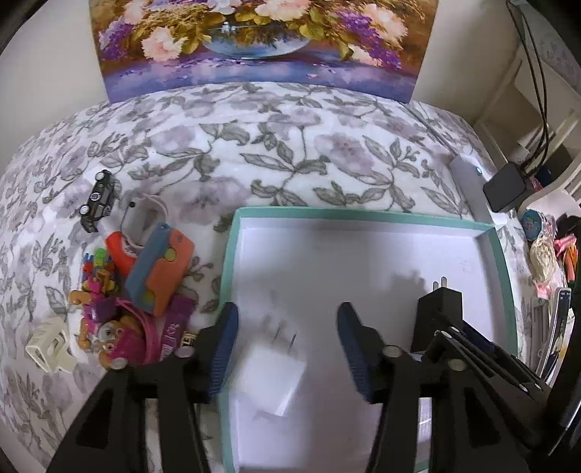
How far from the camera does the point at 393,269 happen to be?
19.5cm

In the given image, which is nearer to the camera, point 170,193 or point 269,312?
point 269,312

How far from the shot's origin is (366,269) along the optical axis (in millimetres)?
194

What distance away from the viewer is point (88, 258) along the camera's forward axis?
15.1 cm

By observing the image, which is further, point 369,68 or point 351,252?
point 369,68

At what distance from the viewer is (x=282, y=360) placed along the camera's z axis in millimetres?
134

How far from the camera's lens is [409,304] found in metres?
0.18

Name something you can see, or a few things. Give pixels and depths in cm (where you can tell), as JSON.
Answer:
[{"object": "cream clip", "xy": [49, 347]}, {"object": "tray", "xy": [363, 214], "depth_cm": 18.9}, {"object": "white charger", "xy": [274, 373], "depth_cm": 12.9}, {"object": "car", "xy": [98, 200], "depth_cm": 18.0}]

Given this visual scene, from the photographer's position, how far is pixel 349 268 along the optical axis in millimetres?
193

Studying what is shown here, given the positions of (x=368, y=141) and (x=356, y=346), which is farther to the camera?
(x=368, y=141)

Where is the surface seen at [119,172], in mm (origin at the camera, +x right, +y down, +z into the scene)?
(-215, -85, 227)

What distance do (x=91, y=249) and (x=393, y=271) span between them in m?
0.31

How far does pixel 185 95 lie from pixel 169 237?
0.942 ft

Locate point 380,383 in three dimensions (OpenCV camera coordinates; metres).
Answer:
(0.031, 0.050, 0.064)

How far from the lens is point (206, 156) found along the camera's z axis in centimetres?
23.8

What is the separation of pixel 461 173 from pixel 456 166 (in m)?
0.01

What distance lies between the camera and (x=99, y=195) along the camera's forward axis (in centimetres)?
18.2

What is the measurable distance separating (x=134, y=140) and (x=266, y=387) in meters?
0.34
